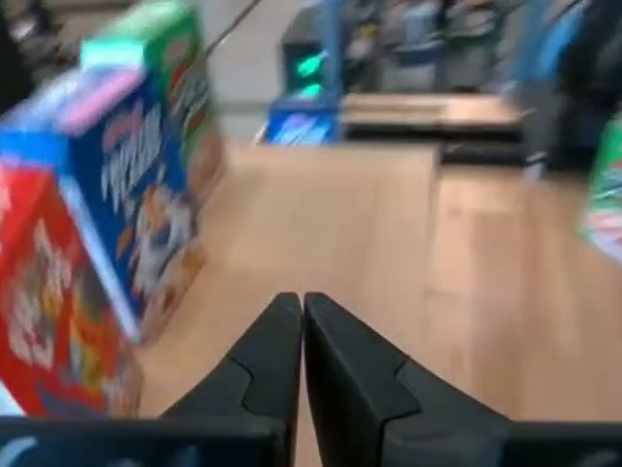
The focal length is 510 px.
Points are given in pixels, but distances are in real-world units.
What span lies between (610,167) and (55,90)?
0.447m

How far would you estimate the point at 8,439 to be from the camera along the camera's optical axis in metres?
0.033

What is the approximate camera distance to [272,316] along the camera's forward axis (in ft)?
0.298

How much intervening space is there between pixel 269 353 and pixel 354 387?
0.013 metres

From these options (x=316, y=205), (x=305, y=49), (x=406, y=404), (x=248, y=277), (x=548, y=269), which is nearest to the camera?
(x=406, y=404)

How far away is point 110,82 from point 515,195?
0.475m

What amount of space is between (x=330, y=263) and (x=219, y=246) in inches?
2.82

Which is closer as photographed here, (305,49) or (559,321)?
(559,321)

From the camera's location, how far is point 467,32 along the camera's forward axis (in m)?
2.656

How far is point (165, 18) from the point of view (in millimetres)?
289

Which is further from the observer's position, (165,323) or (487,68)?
(487,68)

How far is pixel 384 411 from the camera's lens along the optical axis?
0.062 metres

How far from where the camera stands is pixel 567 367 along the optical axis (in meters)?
0.405

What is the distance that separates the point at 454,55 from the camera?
2504mm

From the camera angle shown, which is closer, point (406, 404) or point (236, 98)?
point (406, 404)

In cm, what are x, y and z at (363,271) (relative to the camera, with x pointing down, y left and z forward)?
(2.1, -2.8, 28.9)

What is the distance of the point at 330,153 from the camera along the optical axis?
0.389 metres

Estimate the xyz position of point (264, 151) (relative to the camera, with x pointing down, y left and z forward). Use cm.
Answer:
(-6.4, 3.7, 39.9)

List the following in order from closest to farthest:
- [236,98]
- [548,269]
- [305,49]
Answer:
[548,269] → [305,49] → [236,98]

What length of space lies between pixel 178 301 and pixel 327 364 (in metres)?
0.209

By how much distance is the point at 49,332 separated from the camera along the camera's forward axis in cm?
14.7

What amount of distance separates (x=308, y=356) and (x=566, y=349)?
386mm

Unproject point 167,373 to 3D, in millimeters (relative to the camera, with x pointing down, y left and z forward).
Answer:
(68, 70, 242)
